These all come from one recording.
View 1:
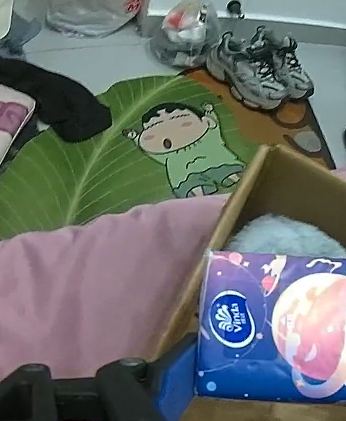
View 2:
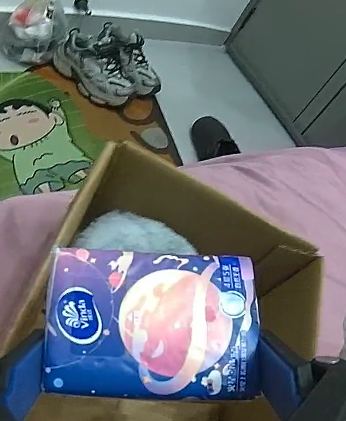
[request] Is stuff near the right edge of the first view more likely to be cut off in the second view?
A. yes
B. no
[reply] B.
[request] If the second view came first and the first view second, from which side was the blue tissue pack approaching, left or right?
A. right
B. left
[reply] B.
